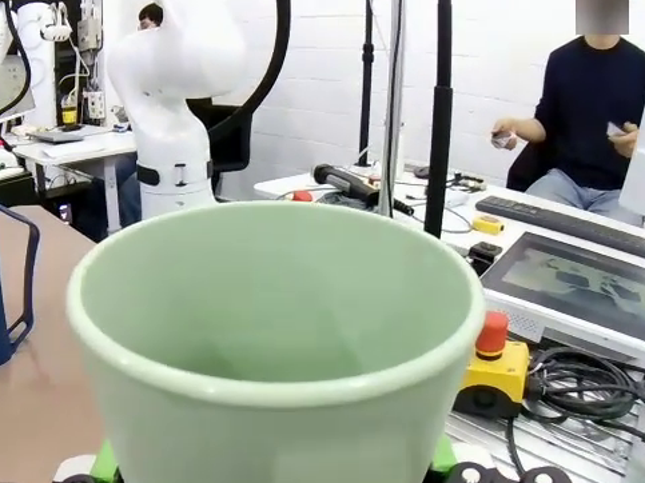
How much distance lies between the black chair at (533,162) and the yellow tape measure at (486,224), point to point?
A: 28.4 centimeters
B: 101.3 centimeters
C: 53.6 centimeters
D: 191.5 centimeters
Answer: B: 101.3 centimeters
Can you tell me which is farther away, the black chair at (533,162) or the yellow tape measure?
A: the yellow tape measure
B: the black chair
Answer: B: the black chair
